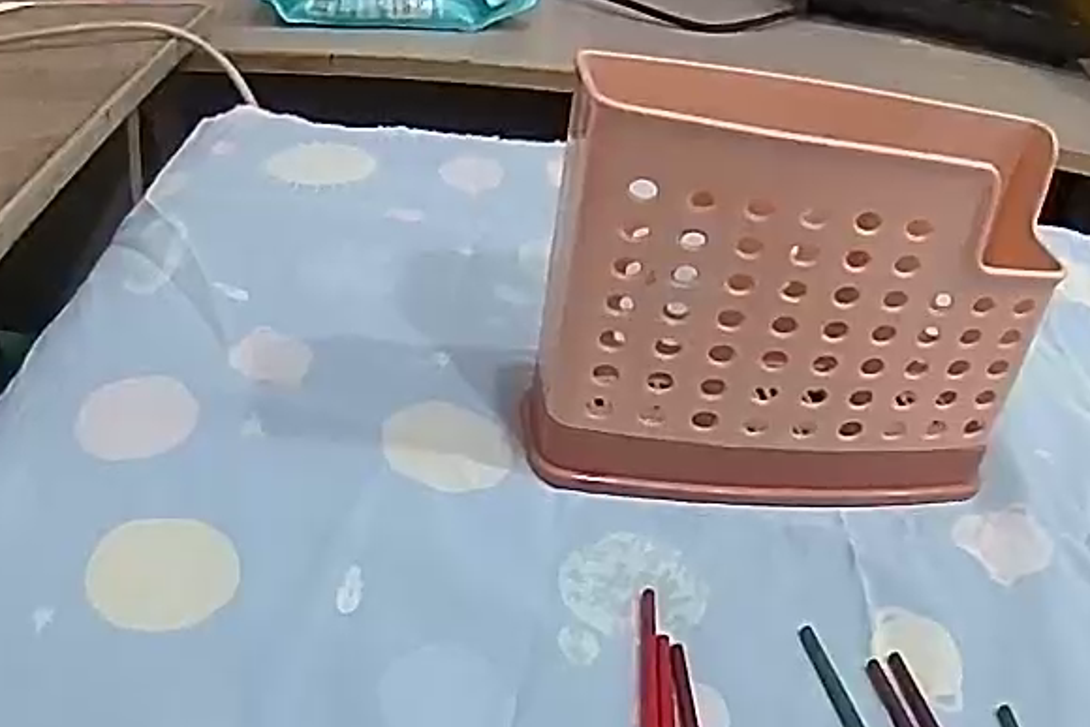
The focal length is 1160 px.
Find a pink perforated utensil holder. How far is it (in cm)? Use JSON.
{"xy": [803, 286], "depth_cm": 38.1}
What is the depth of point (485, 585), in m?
0.378
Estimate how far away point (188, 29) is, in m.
0.632
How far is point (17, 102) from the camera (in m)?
0.525
